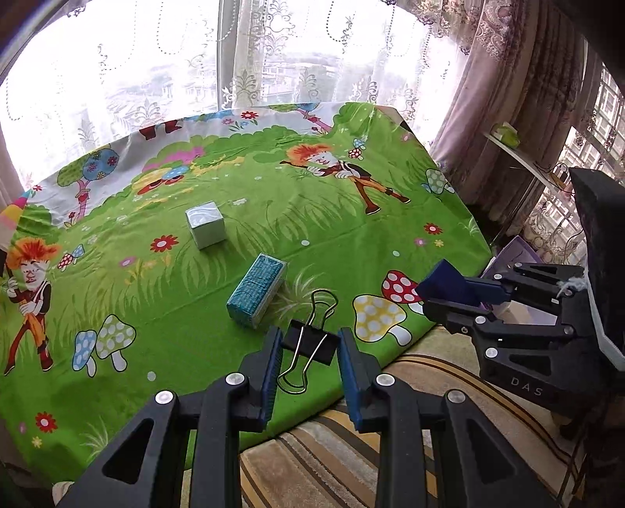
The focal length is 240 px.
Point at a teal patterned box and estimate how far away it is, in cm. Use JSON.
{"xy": [256, 295], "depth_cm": 21.3}
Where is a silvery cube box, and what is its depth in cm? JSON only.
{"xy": [206, 224], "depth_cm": 25.7}
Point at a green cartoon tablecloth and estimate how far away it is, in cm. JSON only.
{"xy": [274, 203], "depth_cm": 34.0}
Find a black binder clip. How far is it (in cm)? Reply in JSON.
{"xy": [311, 344], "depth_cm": 10.9}
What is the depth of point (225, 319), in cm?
22.5
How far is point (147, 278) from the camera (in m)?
0.241
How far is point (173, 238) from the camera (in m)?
0.283
